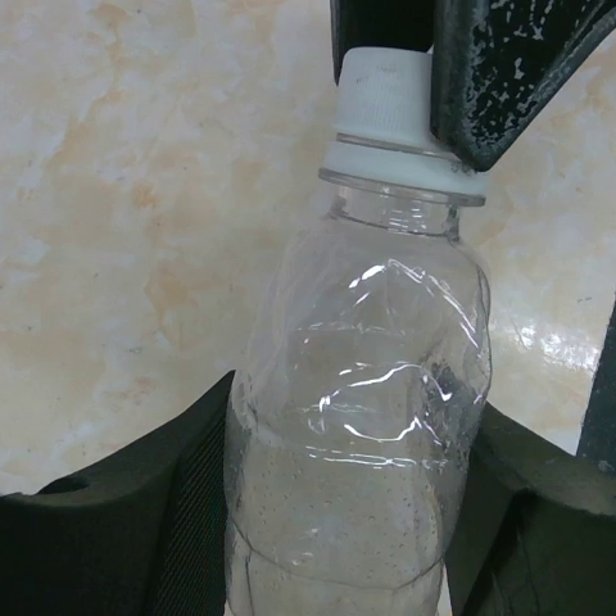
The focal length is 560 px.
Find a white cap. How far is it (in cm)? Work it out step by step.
Position in the image: (394, 153)
Opposite edges: (403, 185), (426, 54)
Span in the image = √((426 − 403)² + (185 − 54)²) = 133 px
Real span ≈ 2.1 cm
Distance = focal length × real span ÷ span in the image = 560 × 2.1 ÷ 133 = 8.8 cm
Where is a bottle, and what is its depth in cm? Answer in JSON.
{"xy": [365, 375], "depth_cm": 9.2}
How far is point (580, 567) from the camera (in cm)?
6.3
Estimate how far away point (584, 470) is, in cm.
8.5
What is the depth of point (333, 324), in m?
0.093
